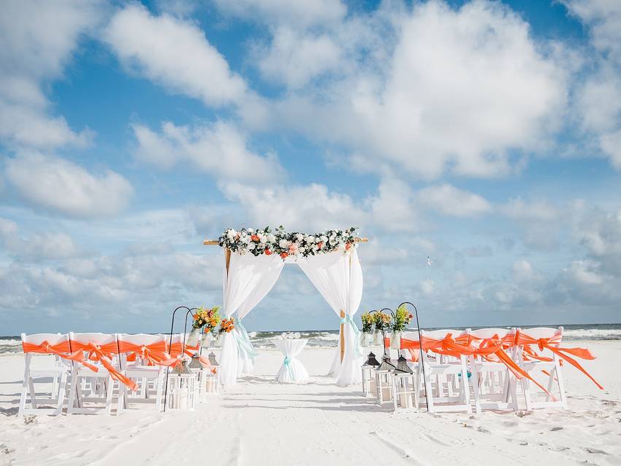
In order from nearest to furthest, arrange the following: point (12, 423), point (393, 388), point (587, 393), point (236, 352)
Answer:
1. point (12, 423)
2. point (393, 388)
3. point (587, 393)
4. point (236, 352)

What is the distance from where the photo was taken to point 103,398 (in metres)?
6.96

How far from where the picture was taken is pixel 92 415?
594 cm

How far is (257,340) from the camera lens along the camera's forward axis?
37.6 metres

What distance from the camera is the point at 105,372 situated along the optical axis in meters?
5.94

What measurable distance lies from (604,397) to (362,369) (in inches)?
153

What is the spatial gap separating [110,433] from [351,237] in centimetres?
727

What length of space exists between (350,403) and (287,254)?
4.39 metres

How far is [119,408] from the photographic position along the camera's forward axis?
602 cm

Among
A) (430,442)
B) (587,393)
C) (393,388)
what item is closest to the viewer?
(430,442)

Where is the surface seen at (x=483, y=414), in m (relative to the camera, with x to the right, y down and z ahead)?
(2.22, 2.34, 5.83)

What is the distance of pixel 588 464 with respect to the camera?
353 centimetres

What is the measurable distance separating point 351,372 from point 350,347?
563 millimetres

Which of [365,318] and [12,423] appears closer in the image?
[12,423]

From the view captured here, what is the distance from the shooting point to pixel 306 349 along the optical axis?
92.2ft

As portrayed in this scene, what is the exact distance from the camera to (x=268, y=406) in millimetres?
6864

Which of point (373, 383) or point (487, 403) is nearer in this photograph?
point (487, 403)

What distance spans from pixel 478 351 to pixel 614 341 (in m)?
29.9

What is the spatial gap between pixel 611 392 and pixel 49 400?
32.0 ft

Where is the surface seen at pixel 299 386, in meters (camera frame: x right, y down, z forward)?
(-0.24, 3.34, 9.75)

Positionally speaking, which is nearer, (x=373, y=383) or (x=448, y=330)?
(x=448, y=330)

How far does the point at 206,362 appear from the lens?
25.4 feet

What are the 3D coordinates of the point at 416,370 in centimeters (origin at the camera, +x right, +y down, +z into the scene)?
(153, 198, 652)
